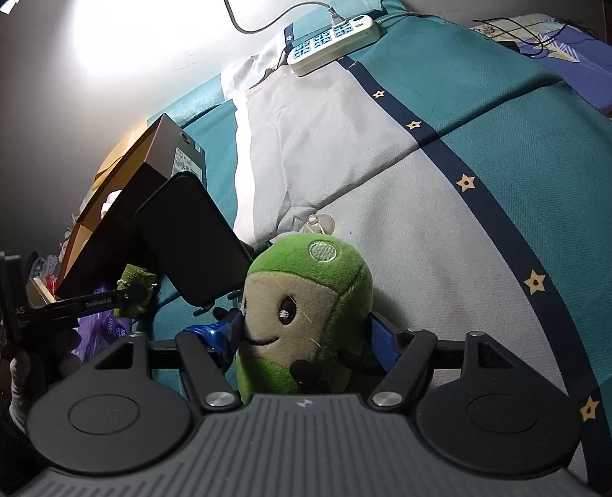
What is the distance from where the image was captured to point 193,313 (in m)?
0.275

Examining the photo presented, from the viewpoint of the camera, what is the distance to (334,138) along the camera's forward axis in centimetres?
28.9

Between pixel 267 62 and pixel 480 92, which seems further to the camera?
pixel 267 62

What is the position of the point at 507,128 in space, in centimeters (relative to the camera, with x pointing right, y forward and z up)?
(16.8, 17.9, 9.9)

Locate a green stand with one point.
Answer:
(261, 247)

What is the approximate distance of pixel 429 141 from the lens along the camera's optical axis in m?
0.220

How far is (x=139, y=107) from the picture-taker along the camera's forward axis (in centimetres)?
58.4

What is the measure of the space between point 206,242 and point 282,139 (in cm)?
21.6

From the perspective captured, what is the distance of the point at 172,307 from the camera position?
0.305 metres

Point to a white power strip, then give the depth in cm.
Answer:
(333, 41), 37.3 cm

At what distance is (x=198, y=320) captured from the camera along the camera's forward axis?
10.60 inches

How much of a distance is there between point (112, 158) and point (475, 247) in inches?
32.16

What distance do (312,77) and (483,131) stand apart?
1.014 feet

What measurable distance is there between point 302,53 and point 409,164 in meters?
0.334

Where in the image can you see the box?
(114, 237)

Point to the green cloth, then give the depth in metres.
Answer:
(131,276), 0.286 metres

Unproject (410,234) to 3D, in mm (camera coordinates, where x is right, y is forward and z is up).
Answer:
(73, 192, 9)

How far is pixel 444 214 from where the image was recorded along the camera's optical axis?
0.604ft

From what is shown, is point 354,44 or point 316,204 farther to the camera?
point 354,44

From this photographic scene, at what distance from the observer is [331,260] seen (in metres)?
0.120

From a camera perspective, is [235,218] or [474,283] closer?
[474,283]
